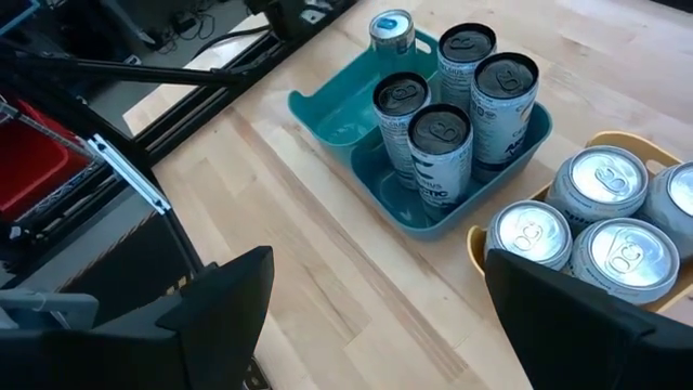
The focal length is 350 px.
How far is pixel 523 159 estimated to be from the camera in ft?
1.209

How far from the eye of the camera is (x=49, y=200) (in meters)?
0.637

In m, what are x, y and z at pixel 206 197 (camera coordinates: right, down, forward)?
(-0.225, 0.001, 0.562)

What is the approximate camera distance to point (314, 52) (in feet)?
2.119

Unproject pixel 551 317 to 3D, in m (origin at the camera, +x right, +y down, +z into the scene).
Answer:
(0.045, 0.027, 0.077)

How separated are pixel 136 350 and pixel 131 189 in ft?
2.206

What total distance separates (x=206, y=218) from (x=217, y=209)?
21mm

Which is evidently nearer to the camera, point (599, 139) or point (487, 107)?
point (487, 107)

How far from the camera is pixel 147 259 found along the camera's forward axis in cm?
54.1

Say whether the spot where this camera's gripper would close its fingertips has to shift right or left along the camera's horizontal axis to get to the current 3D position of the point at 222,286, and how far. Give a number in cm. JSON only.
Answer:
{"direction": "left", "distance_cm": 3.8}

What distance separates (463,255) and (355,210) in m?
0.150

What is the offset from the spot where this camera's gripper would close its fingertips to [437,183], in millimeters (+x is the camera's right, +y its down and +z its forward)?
(78, -31, 233)

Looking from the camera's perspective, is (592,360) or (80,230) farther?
(80,230)

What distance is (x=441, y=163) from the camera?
30.8 centimetres

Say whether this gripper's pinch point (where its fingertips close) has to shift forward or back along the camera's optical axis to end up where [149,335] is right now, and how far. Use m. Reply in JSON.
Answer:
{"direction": "back", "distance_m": 0.054}

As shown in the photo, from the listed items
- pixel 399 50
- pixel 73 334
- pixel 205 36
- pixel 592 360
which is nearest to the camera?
pixel 73 334

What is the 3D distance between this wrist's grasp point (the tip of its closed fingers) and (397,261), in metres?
0.329

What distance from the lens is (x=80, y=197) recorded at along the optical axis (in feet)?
2.053

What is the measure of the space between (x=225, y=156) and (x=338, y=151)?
0.250m

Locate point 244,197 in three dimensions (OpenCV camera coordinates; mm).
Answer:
(-158, 1, 540)

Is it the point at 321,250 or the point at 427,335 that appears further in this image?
the point at 321,250

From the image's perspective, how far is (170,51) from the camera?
2.403 metres

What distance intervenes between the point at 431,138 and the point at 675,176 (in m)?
0.189

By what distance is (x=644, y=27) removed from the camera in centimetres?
47.4

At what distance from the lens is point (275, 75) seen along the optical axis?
648mm

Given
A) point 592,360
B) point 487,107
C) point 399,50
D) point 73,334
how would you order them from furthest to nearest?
point 399,50, point 487,107, point 592,360, point 73,334

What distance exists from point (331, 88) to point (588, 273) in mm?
413
